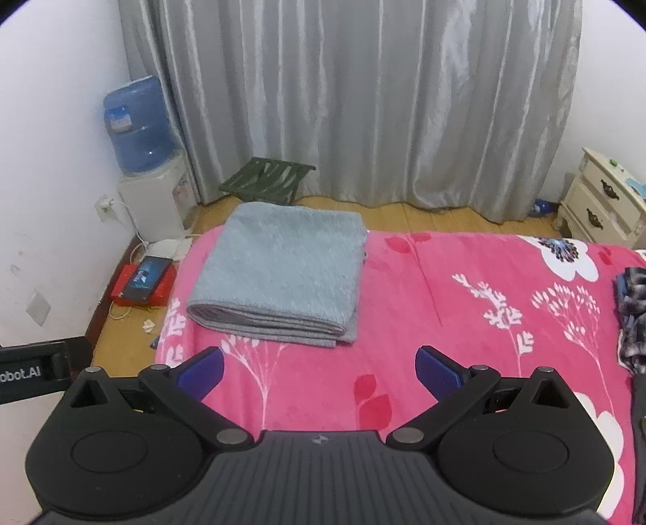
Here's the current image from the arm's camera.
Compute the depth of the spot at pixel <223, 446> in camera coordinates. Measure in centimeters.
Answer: around 5.1 centimeters
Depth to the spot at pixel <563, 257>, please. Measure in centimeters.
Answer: around 53.5 centimeters
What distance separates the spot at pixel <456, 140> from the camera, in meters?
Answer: around 1.198 meters
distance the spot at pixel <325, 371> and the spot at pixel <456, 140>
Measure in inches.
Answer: around 49.6 inches
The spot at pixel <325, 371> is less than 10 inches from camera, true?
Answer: nope
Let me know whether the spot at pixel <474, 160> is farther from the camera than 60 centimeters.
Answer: yep
